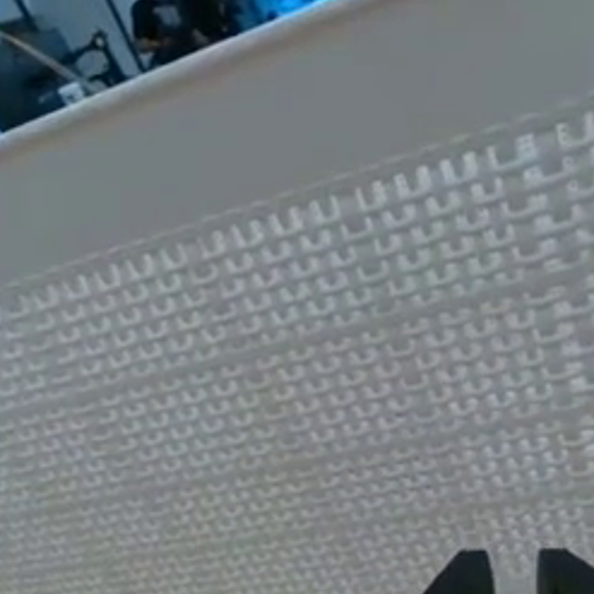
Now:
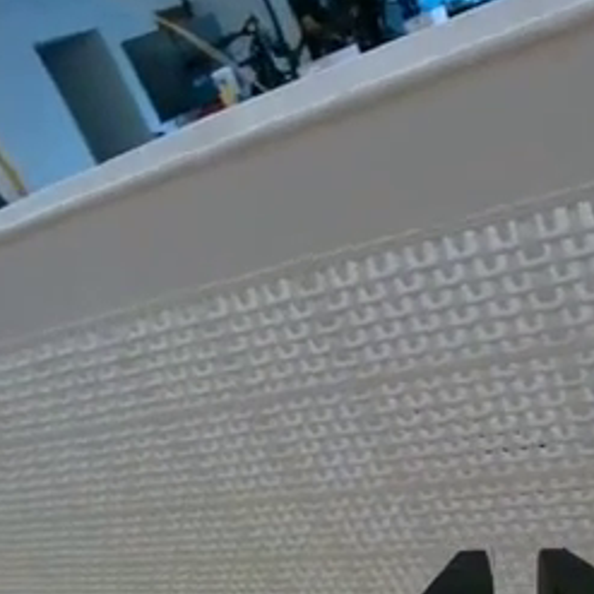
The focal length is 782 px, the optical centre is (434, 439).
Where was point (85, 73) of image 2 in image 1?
out of view
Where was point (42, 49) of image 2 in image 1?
out of view
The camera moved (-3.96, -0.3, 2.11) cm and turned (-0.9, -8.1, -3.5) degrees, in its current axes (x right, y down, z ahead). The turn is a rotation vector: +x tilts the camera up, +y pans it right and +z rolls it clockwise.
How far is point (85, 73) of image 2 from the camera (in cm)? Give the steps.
Same point in image 1: out of view, so can't triangulate
Depth by eye ~ 380.4 cm
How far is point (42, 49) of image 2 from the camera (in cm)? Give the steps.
Same point in image 1: out of view, so can't triangulate
Depth by eye ~ 377.5 cm
